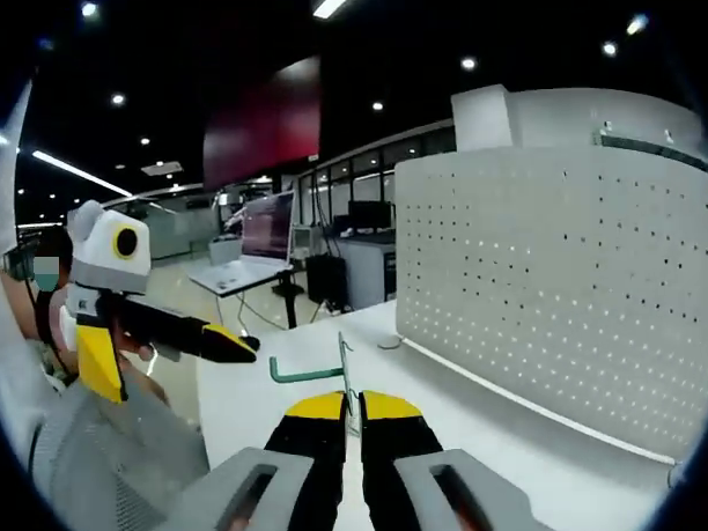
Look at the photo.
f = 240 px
In this image, the depth of the mounting plate seen at (x=558, y=280) is roughly 9 inches.
In this image, the depth of pixel (x=492, y=358) is roughly 13 inches.
In this image, the depth of pixel (x=278, y=268) is roughly 30 inches.
In this image, the depth of pixel (x=297, y=339) is roughly 21 inches.
In this image, the depth of pixel (x=551, y=249) is roughly 9 inches.
In this image, the depth of pixel (x=419, y=383) is roughly 14 inches.
